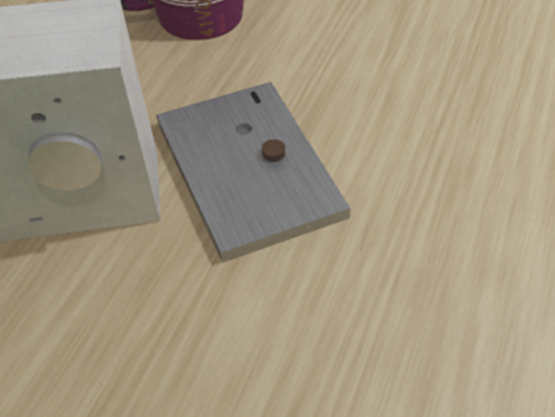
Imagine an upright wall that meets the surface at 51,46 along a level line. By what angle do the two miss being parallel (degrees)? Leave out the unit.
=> 90
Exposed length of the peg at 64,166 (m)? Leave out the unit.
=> 0.008
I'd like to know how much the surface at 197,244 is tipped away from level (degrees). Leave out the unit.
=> 0
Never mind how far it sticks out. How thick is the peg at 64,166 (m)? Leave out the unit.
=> 0.044
